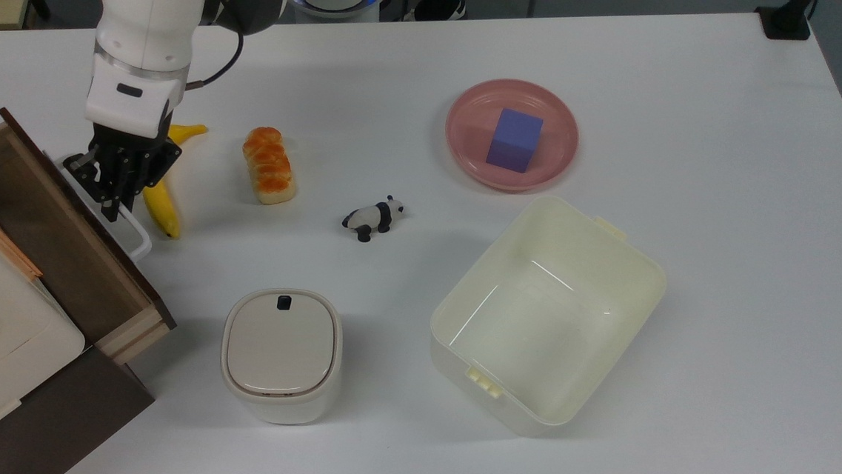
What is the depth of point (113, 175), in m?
0.71
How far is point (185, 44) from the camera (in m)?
0.61
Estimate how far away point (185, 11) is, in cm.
57.6
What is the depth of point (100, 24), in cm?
59.8
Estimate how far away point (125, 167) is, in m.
0.70
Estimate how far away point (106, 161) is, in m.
0.69
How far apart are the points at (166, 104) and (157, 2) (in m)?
0.09
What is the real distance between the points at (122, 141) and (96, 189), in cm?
7.5
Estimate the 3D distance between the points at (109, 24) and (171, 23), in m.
0.06
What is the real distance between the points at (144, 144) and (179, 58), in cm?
10.6
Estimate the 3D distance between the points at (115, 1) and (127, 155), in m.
0.18
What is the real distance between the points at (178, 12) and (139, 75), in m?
0.07
